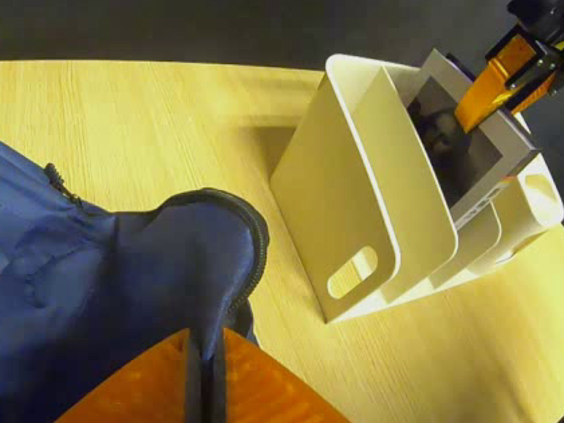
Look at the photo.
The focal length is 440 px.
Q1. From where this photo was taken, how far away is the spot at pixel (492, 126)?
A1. ~15.1 in

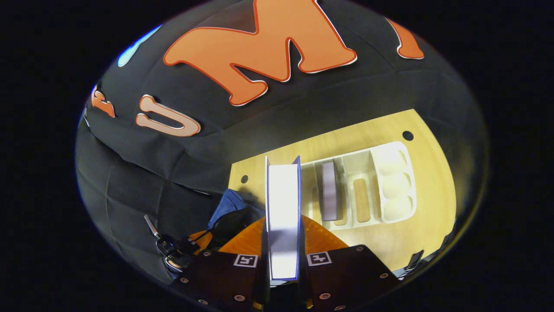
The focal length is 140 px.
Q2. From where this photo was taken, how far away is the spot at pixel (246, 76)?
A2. ~10.2 in

